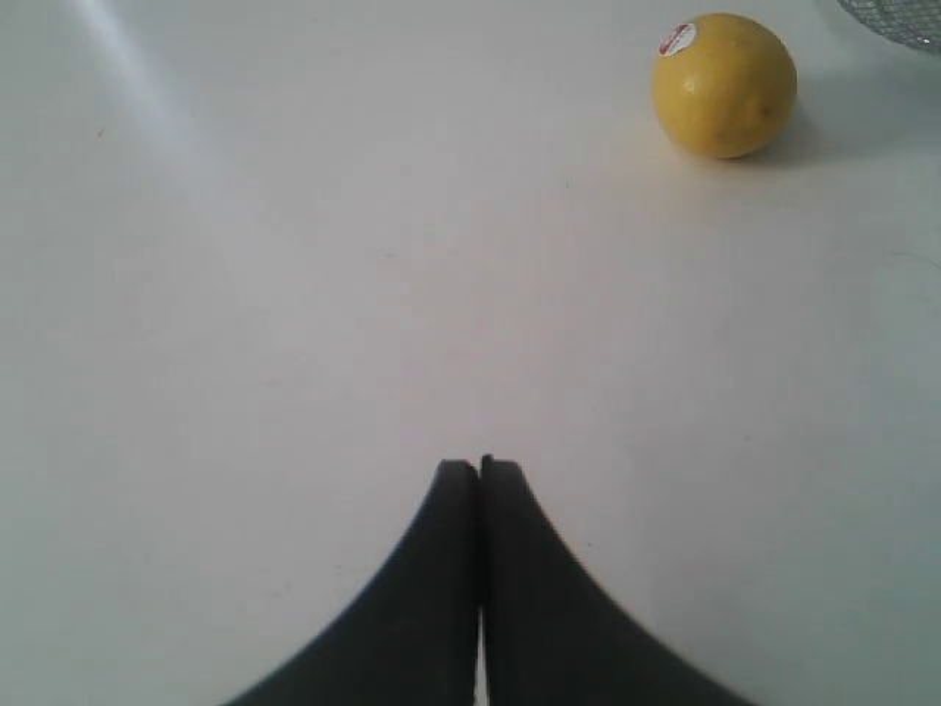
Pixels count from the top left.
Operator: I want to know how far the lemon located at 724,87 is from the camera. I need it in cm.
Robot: roughly 28.8 cm
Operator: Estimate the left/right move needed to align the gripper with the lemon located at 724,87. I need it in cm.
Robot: right by 9.9 cm
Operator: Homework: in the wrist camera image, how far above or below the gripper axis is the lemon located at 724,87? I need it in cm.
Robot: up by 5.7 cm
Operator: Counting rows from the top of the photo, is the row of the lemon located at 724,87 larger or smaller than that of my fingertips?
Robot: smaller
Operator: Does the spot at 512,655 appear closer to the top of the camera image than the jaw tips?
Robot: no
